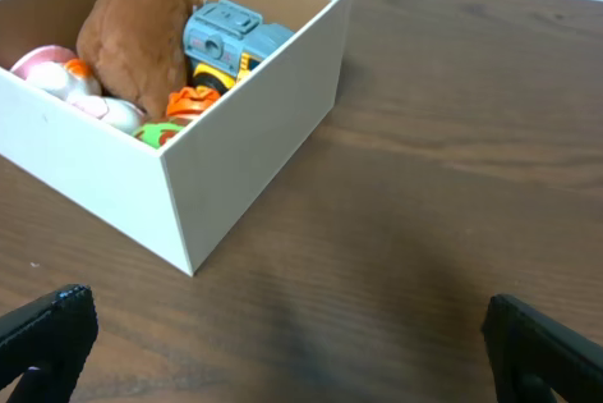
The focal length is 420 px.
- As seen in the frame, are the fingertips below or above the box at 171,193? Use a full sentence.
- In the frame, the fingertips are below the box at 171,193.
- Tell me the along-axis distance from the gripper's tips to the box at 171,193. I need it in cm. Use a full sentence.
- Along where the gripper points, the separation between its tips and the box at 171,193 is 9.0 cm.
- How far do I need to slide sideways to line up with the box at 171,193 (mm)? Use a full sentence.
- Centering the tool tip on the box at 171,193 calls for a sideways translation of 51 mm left.
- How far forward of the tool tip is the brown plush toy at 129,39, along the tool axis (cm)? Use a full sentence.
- Along the tool axis, the brown plush toy at 129,39 sits beyond the tool tip by 21.1 cm.
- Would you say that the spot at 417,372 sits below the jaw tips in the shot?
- Yes.
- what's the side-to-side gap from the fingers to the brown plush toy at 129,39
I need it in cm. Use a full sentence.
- The left/right displacement of the brown plush toy at 129,39 relative to the tool tip is 10.5 cm left.
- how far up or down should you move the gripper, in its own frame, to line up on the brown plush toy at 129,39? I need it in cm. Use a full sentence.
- The TCP, moving up or down in the gripper's frame to center on the brown plush toy at 129,39, needs to go 3.7 cm up.
